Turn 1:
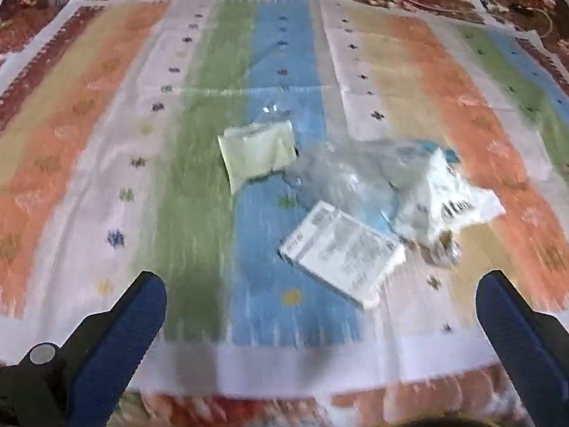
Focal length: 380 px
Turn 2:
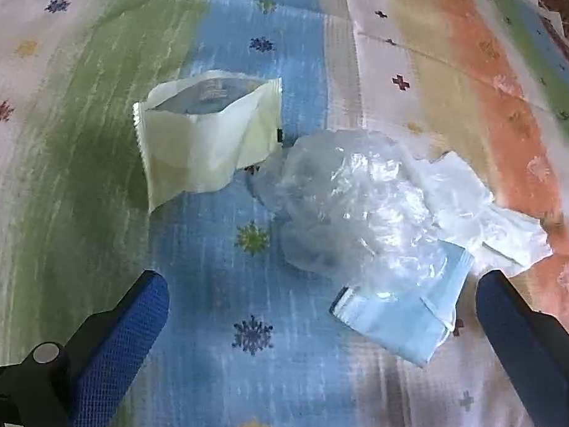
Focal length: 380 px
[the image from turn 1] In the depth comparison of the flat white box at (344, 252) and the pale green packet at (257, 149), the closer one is the flat white box.
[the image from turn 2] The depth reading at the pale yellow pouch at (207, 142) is 19 cm.
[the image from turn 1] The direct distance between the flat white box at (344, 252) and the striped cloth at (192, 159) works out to 23 cm.
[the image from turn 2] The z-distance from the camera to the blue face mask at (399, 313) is 22 cm.
